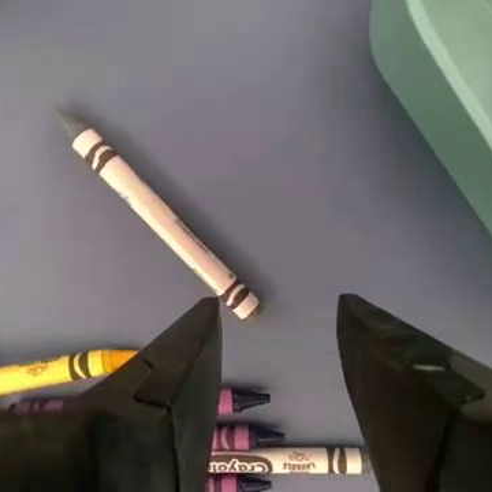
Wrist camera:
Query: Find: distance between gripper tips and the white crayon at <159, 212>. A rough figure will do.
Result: 2 inches
